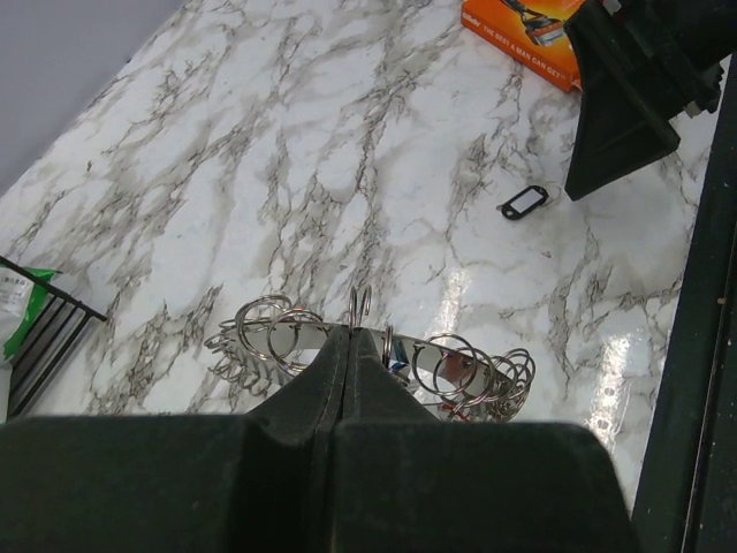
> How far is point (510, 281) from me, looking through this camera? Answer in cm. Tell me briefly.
Along the camera's viewing axis, point (510, 281) is 39cm out.
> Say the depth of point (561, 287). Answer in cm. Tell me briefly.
From where the picture was taken, point (561, 287) is about 38cm away.
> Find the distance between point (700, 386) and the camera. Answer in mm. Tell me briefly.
The estimated depth of point (700, 386) from the camera is 337mm.
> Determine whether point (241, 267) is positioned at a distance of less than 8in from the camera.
Nope.
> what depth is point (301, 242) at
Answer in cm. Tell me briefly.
The distance between the lens and point (301, 242) is 44cm.
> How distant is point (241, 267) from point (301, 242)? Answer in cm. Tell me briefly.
As the crow flies, point (301, 242) to point (241, 267) is 6cm.
